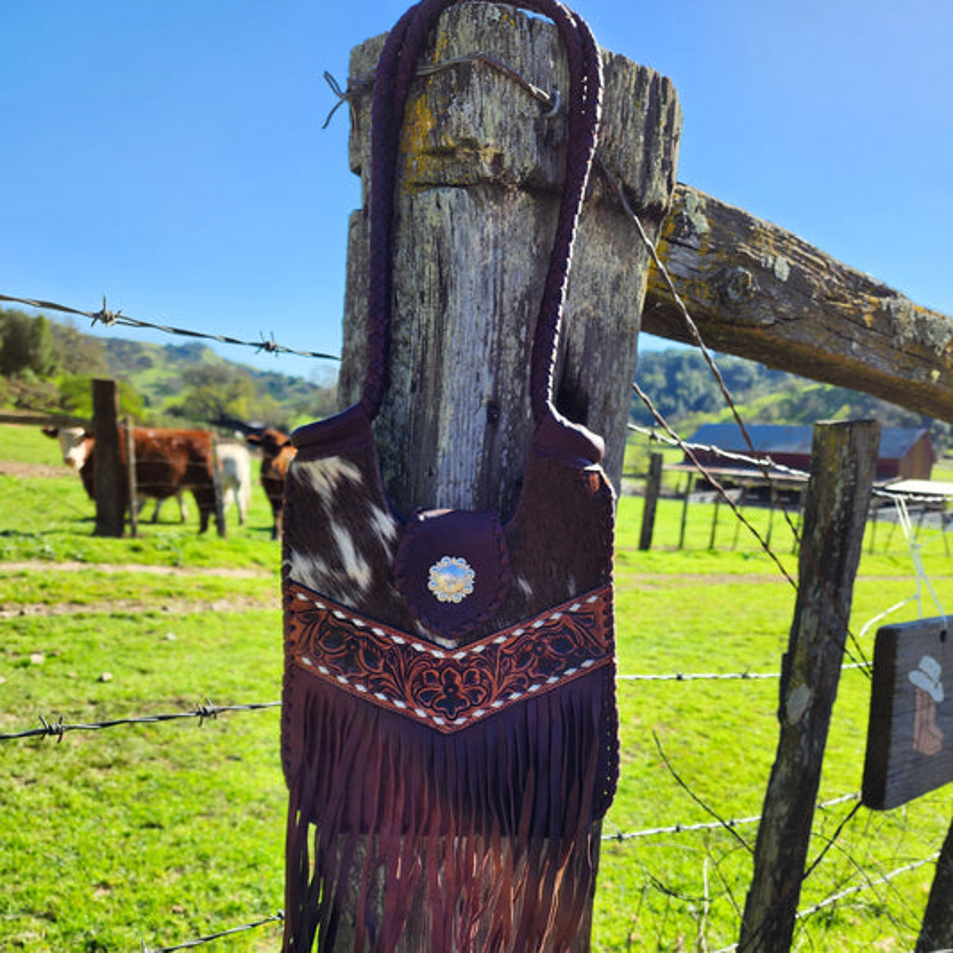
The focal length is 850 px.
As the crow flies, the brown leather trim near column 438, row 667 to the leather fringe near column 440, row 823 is 12.4 cm.
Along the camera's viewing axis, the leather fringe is 67.7 cm out.
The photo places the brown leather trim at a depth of 67.6 cm.
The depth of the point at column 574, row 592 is 70.6 cm.
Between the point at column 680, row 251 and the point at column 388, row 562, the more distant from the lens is the point at column 680, row 251.
